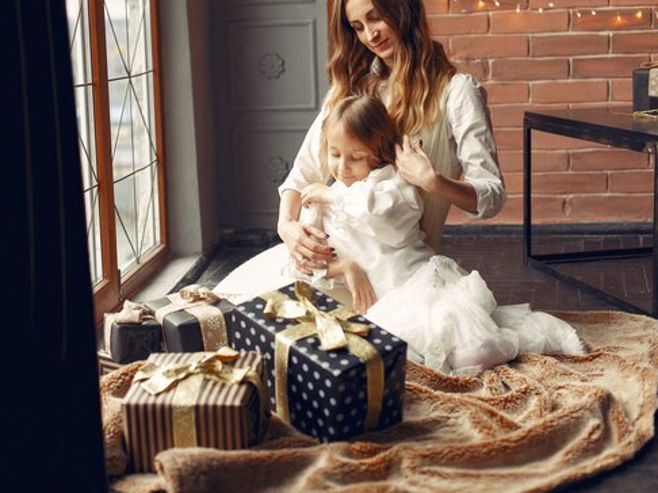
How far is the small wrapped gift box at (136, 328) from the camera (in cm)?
281.6
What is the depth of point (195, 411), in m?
2.227
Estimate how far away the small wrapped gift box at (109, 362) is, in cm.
278.7
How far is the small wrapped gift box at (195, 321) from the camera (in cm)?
276.4
